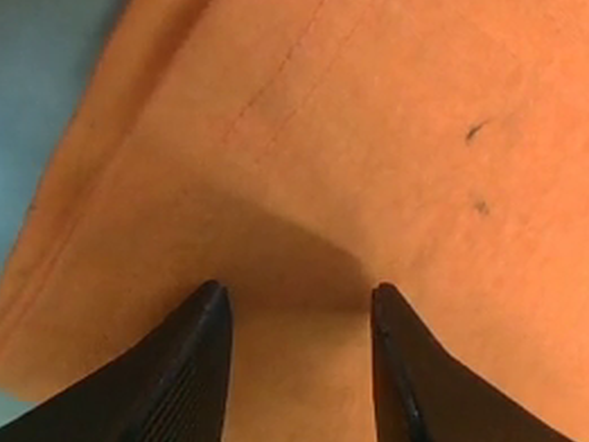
How far away from the viewer does the spot at pixel (335, 179) sit? (in mm)

Close to 149mm.

How far away from the viewer does the spot at pixel (62, 370) sit? (in mm)

Close to 152mm.

How far away from the viewer does the spot at pixel (438, 292) sit? (in mm)

Close to 159mm.

